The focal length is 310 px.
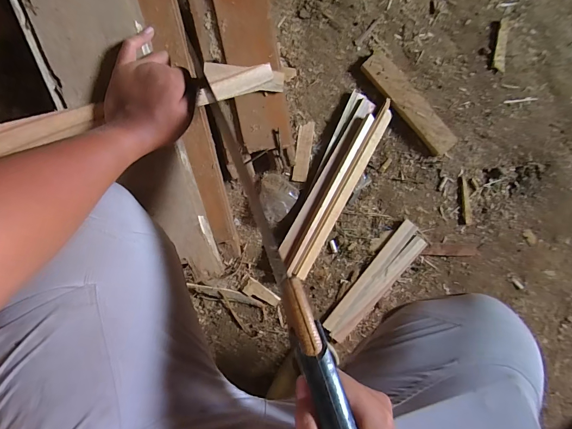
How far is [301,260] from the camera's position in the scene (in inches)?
25.21

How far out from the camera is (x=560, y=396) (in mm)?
744

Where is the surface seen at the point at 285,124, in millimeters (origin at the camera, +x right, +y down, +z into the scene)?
(-1, -169, 584)

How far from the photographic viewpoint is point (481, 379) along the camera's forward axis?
34.0 cm

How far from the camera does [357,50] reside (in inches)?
25.42

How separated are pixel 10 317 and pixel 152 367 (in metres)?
0.134

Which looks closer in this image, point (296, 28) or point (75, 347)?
point (75, 347)

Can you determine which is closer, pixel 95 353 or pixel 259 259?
pixel 95 353

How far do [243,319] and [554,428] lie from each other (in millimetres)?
801

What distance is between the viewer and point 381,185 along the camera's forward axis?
67.3 cm

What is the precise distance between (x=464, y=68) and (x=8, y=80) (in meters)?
0.902

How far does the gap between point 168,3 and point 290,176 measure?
1.158 ft

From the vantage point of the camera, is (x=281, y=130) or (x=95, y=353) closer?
(x=95, y=353)

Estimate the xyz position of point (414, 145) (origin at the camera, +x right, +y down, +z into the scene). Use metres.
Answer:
(0.278, -0.149, 0.673)

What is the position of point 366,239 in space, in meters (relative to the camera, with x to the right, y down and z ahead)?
(0.175, 0.054, 0.675)

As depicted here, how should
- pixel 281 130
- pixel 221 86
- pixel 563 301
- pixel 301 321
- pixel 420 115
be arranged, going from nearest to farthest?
pixel 301 321 < pixel 221 86 < pixel 281 130 < pixel 420 115 < pixel 563 301

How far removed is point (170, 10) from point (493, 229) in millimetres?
756

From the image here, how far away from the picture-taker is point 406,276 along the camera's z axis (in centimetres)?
69.6

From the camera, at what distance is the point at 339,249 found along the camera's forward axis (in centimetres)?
67.0

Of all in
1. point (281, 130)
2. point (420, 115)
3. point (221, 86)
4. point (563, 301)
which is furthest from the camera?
point (563, 301)

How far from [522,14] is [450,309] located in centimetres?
67.6

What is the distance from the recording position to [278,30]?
24.42 inches

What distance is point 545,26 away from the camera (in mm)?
672
